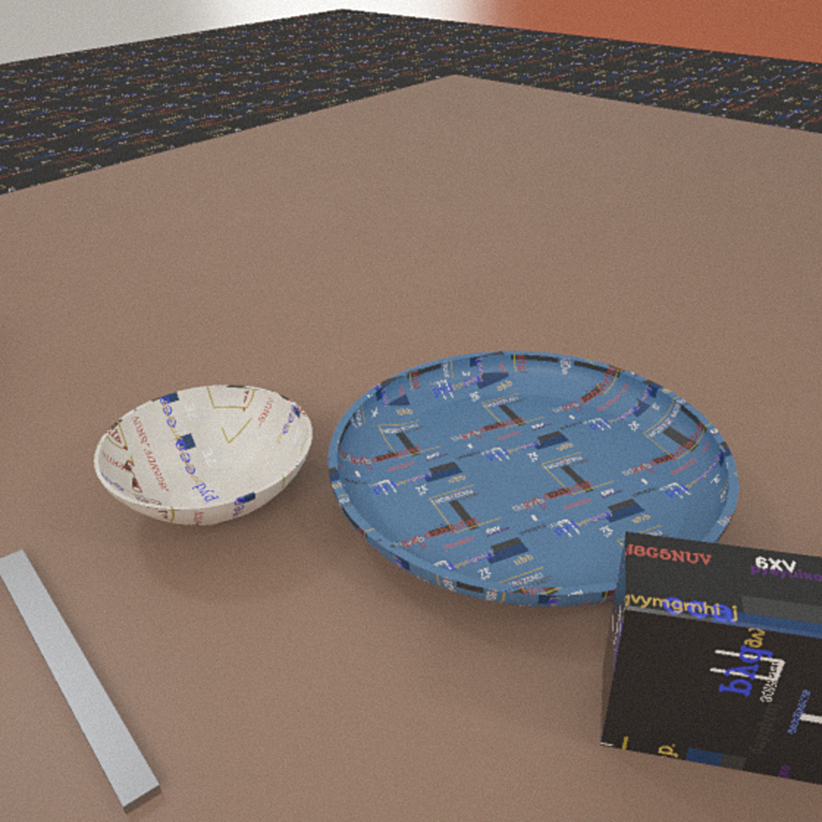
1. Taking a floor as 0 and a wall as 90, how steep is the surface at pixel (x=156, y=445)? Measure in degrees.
47
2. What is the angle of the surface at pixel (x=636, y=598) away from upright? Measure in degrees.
88
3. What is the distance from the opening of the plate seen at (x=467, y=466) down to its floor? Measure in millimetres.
16
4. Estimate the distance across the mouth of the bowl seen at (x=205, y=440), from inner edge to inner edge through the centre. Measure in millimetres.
88
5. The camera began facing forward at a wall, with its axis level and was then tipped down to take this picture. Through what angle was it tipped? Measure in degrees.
33
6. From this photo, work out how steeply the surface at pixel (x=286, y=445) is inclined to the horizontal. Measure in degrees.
48
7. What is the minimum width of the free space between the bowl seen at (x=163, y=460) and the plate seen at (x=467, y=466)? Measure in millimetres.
10
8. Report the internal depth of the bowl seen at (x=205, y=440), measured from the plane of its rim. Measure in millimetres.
29
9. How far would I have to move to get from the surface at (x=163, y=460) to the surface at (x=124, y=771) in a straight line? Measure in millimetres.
153
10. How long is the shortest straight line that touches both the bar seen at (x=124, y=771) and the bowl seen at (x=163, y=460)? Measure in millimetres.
42
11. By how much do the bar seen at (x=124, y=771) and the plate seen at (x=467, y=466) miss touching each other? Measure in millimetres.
105
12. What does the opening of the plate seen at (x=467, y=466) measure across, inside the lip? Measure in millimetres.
168
